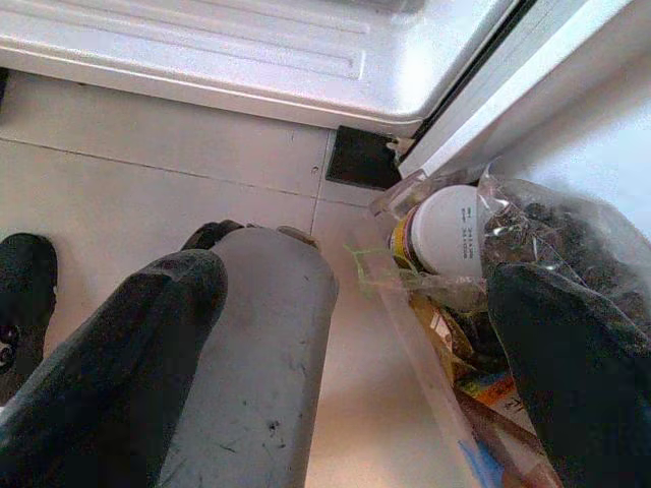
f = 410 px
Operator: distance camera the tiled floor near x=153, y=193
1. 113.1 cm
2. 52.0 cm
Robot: 2. 52.0 cm
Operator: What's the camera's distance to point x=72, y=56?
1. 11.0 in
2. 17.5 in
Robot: 2. 17.5 in
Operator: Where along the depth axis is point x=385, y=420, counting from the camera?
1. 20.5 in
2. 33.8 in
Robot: 1. 20.5 in
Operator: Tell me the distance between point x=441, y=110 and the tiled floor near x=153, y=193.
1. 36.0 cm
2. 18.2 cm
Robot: 1. 36.0 cm
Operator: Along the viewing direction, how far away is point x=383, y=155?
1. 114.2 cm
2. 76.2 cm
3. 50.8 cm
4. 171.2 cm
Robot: 3. 50.8 cm
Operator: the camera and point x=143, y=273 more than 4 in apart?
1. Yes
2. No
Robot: 2. No
